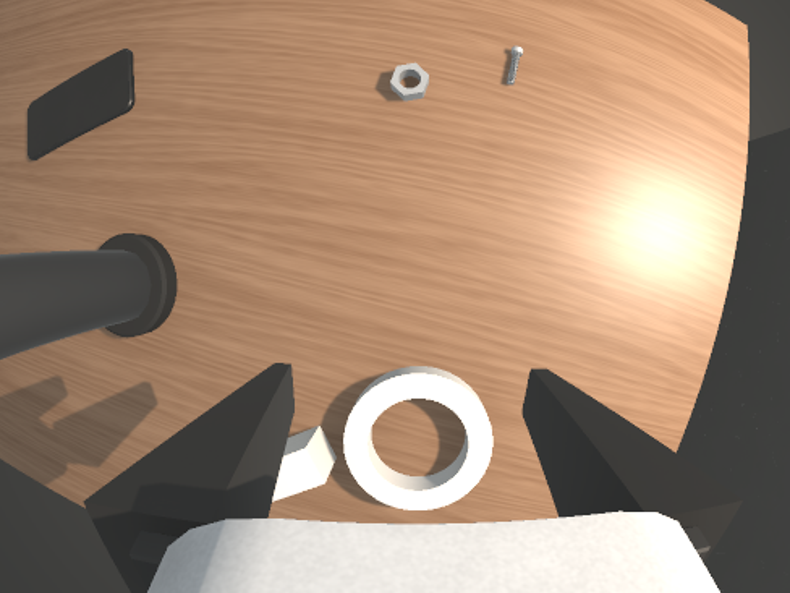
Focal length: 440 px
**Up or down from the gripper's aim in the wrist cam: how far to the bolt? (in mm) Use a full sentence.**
In the wrist view, the vertical jog that puts the tool tip in line with the bolt is 142 mm up.

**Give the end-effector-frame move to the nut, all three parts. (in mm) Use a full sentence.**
The displacement from the fingertips to the nut in the end-effector frame is 13 mm right, 130 mm up and 243 mm forward.

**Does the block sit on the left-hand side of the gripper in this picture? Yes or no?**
Yes

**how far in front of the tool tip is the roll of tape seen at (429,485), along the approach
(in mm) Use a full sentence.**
Projected onto the approach axis, the distance from the fingertips to the roll of tape comes to 155 mm.

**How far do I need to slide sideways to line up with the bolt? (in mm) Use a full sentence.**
The lateral offset of the bolt from the gripper fingertips is 93 mm right.

